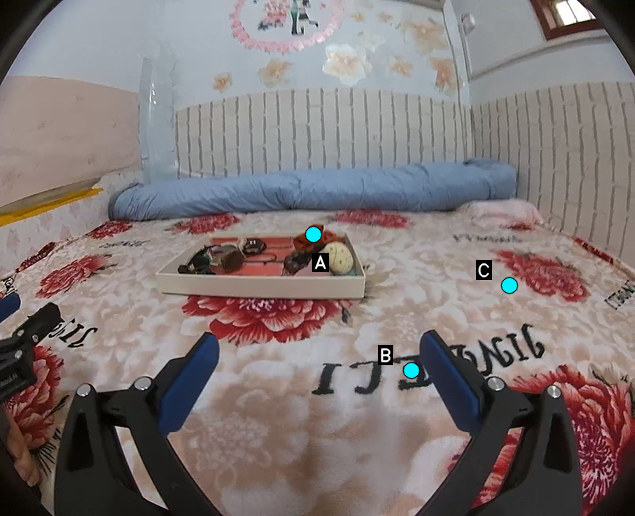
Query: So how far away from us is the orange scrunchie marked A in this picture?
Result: 479 millimetres
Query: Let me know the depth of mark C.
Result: 338 millimetres
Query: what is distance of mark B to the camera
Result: 208 millimetres
